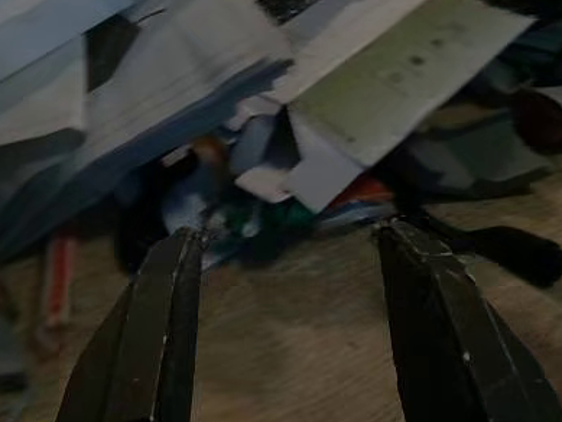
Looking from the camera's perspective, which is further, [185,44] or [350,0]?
[350,0]

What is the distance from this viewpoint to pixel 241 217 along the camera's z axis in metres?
0.237

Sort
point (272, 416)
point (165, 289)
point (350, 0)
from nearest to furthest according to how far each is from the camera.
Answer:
point (165, 289) < point (272, 416) < point (350, 0)

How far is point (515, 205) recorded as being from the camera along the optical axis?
0.297 m

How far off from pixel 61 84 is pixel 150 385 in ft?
0.544

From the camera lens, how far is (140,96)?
21.4cm

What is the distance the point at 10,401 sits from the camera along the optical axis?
18.6cm

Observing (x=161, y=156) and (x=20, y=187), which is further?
(x=161, y=156)

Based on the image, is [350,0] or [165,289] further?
[350,0]

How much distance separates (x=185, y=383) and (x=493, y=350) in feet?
0.137

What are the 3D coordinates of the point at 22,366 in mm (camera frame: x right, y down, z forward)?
(-81, 49, 187)

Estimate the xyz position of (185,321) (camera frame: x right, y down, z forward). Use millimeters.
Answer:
(-14, 16, 88)

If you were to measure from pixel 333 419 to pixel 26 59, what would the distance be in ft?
0.553

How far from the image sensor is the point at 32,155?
0.644ft

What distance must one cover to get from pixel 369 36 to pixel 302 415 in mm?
170

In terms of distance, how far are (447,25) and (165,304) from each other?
0.787 ft

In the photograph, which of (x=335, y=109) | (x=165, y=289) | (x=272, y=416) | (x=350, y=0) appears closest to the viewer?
(x=165, y=289)

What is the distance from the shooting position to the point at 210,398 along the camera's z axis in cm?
19.8

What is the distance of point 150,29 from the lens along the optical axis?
0.228 m

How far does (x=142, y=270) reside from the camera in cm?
9.1

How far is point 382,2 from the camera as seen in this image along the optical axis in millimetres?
297

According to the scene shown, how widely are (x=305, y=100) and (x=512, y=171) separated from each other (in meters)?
0.121

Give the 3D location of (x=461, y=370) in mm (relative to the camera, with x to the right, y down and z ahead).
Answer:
(22, 20, 77)
